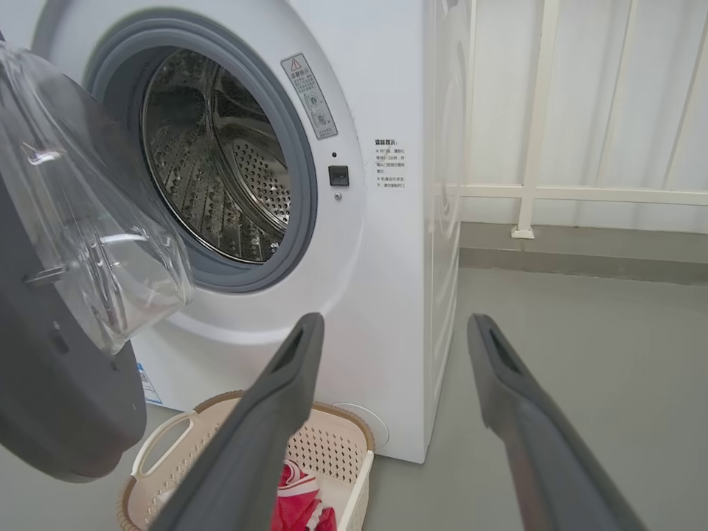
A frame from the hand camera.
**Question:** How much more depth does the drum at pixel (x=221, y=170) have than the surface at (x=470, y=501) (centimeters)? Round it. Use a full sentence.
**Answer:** Taking the surface at (x=470, y=501) as the reference, the drum at pixel (x=221, y=170) is farther away by 39cm.

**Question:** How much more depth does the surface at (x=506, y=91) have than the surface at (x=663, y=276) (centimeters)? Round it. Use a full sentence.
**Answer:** Taking the surface at (x=663, y=276) as the reference, the surface at (x=506, y=91) is farther away by 20cm.

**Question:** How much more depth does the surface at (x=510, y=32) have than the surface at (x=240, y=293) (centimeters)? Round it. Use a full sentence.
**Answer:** Taking the surface at (x=240, y=293) as the reference, the surface at (x=510, y=32) is farther away by 61cm.

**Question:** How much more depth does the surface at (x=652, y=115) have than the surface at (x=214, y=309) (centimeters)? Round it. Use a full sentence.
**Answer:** Taking the surface at (x=214, y=309) as the reference, the surface at (x=652, y=115) is farther away by 52cm.

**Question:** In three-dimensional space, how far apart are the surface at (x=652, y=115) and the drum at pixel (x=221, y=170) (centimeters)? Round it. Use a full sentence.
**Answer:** As the crow flies, the surface at (x=652, y=115) to the drum at pixel (x=221, y=170) is 133cm.

